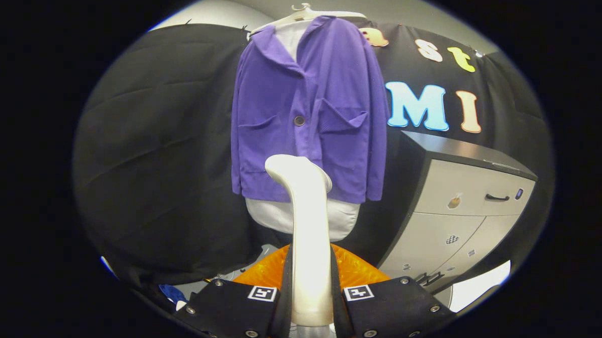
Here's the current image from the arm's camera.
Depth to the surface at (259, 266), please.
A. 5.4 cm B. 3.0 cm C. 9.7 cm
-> C.
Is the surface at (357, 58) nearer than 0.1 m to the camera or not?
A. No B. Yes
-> A.
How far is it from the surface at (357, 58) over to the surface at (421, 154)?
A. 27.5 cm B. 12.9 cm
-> A.
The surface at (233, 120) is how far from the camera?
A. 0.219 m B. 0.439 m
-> B.
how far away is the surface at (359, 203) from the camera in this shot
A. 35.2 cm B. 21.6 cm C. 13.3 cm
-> A.
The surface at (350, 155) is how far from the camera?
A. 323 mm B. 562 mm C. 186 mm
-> A.
